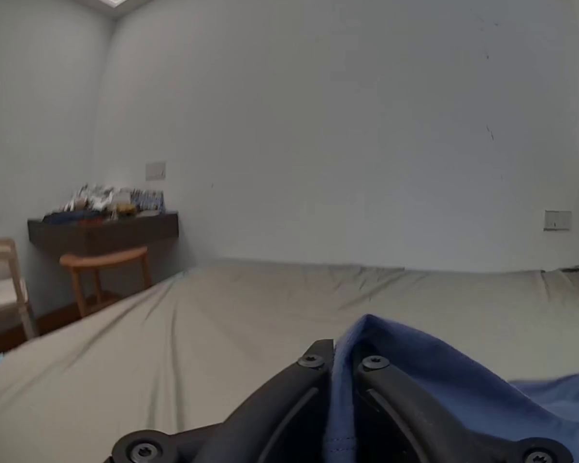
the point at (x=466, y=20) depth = 86.7 cm
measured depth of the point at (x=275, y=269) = 122.6 cm
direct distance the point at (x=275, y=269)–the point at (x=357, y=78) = 94.5 cm
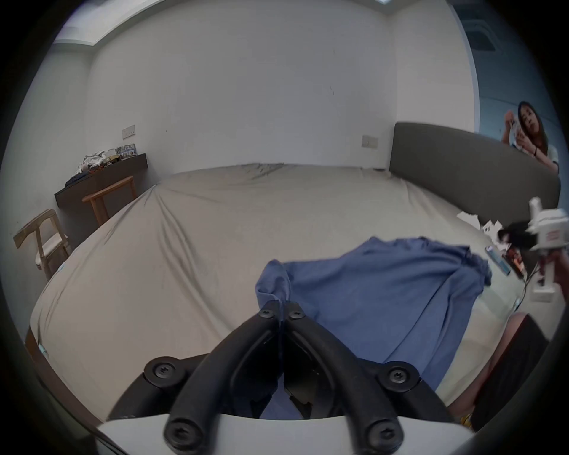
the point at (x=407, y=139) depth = 104.2 cm
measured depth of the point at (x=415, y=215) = 55.9 cm
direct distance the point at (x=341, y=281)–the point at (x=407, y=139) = 146.9 cm
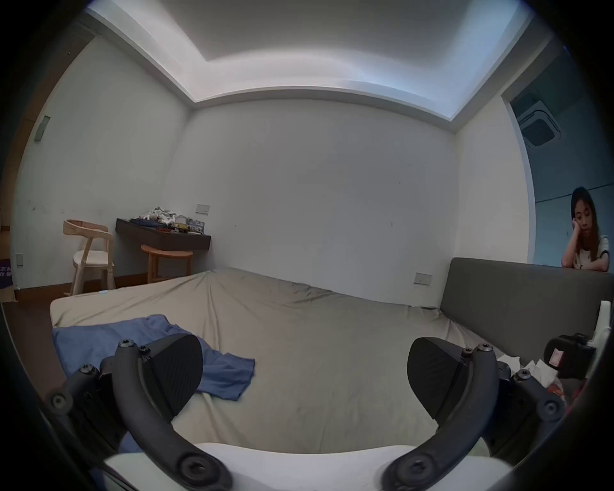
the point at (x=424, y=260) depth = 137.4 cm
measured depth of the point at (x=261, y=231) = 155.5 cm
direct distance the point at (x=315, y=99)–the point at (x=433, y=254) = 191.0 cm
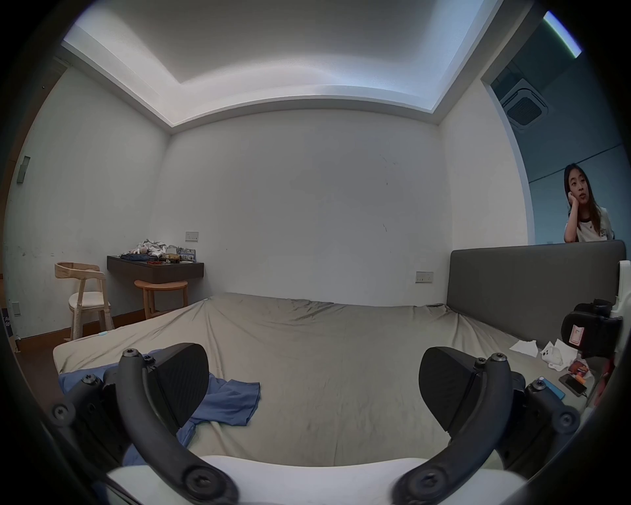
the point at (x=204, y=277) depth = 157.4 cm
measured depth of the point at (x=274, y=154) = 154.3 cm
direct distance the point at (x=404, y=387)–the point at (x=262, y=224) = 147.4 cm
